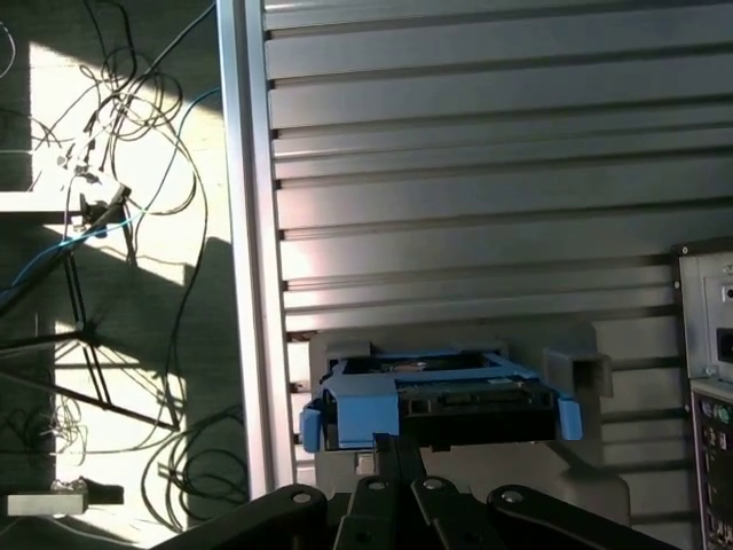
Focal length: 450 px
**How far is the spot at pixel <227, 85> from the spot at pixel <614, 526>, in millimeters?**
368 mm

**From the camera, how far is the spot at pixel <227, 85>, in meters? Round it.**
0.35 m

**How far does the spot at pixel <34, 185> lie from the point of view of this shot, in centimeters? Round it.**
118 cm

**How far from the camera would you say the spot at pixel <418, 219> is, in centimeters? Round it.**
35 cm

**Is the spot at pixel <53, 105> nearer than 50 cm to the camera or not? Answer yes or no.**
no

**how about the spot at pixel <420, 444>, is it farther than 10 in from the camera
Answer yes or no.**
no

